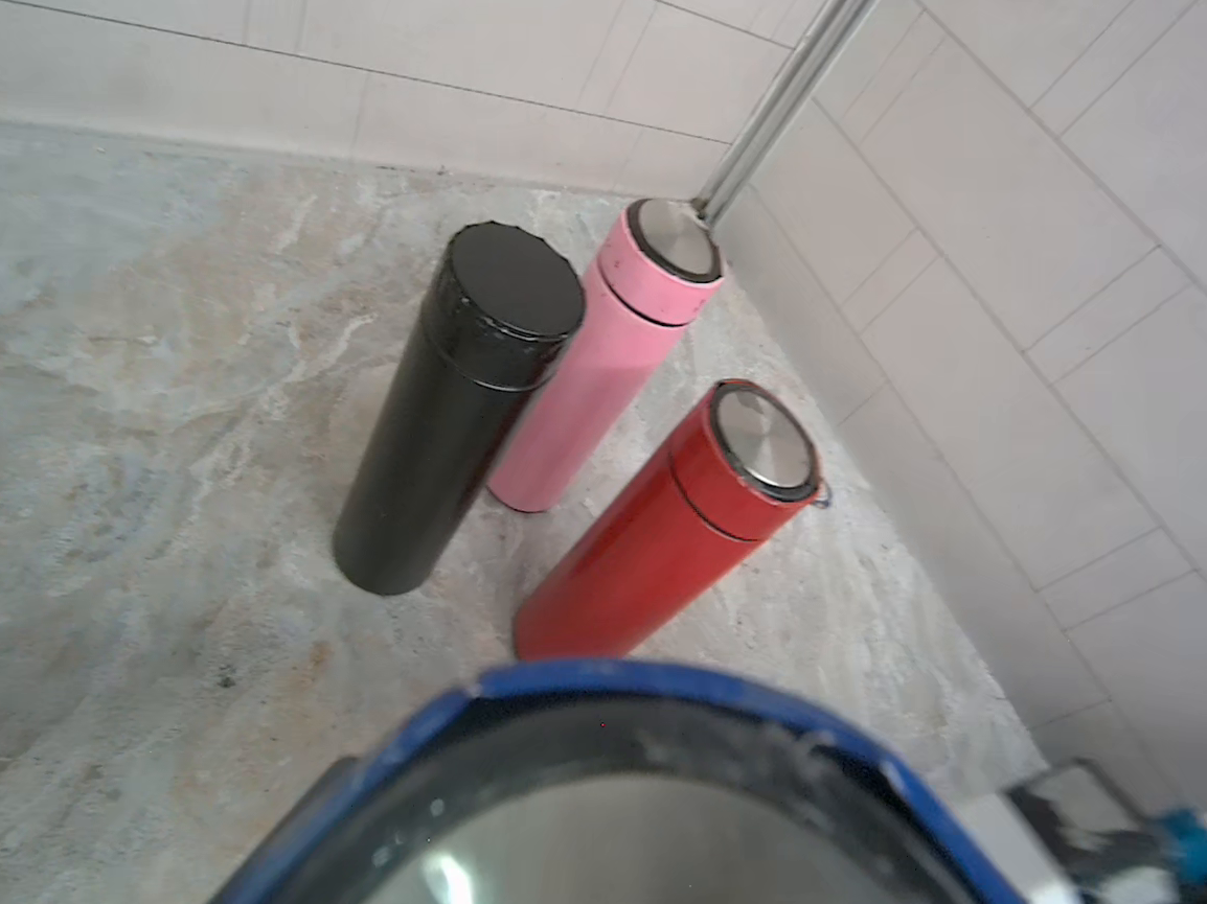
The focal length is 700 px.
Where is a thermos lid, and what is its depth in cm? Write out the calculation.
Position in the image: (507, 304)
Edges: (468, 376), (538, 237)
Size in pixels = sqrt((538 - 468)^2 + (376 - 237)^2) = 156 px
Physical size ≈ 6.4 cm
Depth = focal length * physical size / size in pixels = 700 * 6.4 / 156 = 28.7 cm
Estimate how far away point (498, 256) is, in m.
0.29
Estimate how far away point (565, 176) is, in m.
0.77
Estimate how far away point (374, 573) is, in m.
0.39
